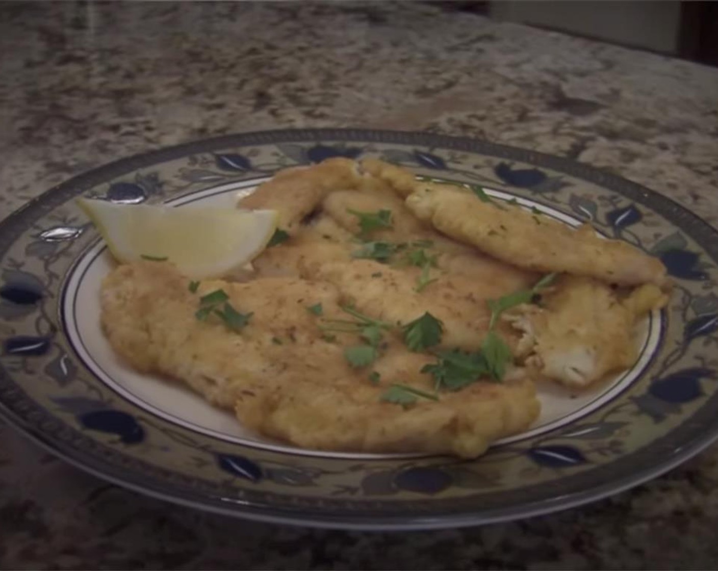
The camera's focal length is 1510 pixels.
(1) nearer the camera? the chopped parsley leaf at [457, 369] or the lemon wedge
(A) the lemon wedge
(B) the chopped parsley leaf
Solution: (B) the chopped parsley leaf
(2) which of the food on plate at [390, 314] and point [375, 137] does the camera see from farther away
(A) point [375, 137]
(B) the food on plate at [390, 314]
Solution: (A) point [375, 137]
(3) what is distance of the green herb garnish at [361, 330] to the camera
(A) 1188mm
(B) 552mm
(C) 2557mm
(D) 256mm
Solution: (B) 552mm
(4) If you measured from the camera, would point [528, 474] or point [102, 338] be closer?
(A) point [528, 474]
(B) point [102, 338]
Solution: (A) point [528, 474]
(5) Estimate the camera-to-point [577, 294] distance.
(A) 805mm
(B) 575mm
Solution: (B) 575mm
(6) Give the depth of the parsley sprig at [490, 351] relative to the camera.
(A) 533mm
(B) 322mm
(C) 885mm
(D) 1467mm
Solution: (A) 533mm
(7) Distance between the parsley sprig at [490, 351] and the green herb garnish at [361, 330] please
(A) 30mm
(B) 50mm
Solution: (B) 50mm
